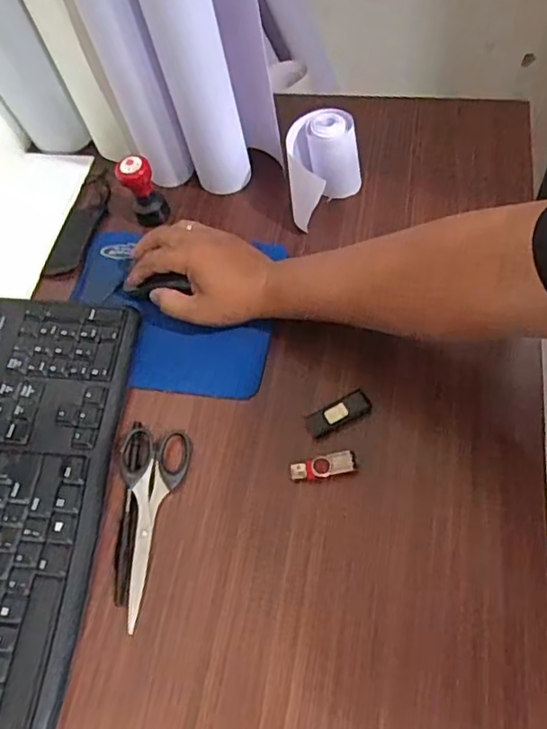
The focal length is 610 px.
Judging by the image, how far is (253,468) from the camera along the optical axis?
1.680 feet

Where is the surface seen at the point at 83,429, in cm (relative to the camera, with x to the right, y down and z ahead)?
(-16.3, 5.5, 53.6)

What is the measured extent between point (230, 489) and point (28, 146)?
1.631ft

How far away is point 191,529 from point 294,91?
21.59 inches

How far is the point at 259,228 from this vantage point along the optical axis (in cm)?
64.5

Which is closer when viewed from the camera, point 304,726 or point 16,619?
point 304,726

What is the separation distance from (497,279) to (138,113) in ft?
1.395

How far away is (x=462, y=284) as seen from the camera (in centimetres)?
41.2

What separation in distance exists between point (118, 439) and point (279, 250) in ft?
0.806

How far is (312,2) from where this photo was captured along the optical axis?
97.1cm

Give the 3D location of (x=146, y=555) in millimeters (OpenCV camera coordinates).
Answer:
(-99, 148, 491)

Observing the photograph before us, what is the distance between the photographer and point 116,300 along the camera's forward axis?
623 mm

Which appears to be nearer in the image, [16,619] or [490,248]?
[490,248]

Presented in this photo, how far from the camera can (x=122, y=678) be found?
457 mm

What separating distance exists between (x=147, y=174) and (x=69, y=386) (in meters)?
0.227

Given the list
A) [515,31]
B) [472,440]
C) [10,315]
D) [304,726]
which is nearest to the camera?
[304,726]

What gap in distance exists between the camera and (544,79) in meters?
0.964

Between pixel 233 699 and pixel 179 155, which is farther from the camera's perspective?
pixel 179 155

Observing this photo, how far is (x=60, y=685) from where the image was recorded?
18.08 inches

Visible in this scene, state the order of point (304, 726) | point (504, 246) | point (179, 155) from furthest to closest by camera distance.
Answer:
point (179, 155) → point (304, 726) → point (504, 246)

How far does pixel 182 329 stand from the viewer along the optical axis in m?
0.596

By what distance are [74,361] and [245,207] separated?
238 mm

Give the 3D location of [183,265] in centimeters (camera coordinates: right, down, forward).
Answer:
(-8.1, -9.0, 54.6)
